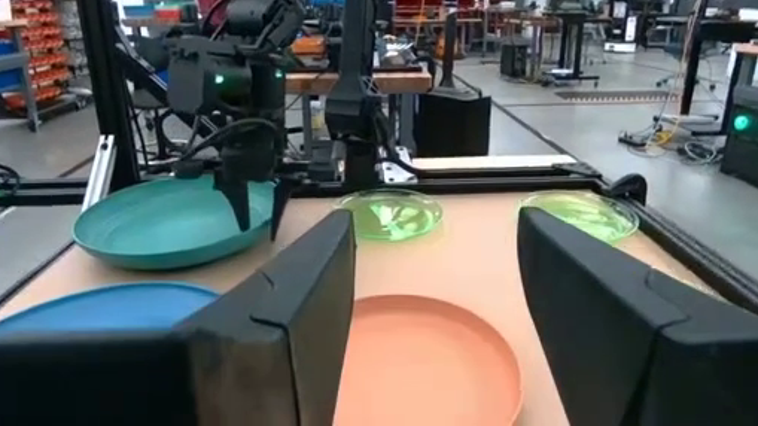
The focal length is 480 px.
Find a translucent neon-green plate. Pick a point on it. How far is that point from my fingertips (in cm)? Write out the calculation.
Where the fingertips would meet: at (433, 240), depth: about 10.9 cm
Translucent neon-green plate: at (583, 209), depth: about 68.2 cm
Ahead = object depth - fingertip depth = 68.2 - 10.9 = 57.3 cm
Right of the fingertips: about 26.7 cm
Down from the fingertips: about 5.3 cm
Total distance = sqrt(ahead^2 + right^2 + down^2) = sqrt(57.3^2 + 26.7^2 + 5.3^2) = 63.4 cm
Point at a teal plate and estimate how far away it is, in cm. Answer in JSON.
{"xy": [163, 225], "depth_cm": 64.0}
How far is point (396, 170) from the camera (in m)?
0.799
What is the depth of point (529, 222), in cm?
9.6
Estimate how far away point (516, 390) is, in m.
0.359
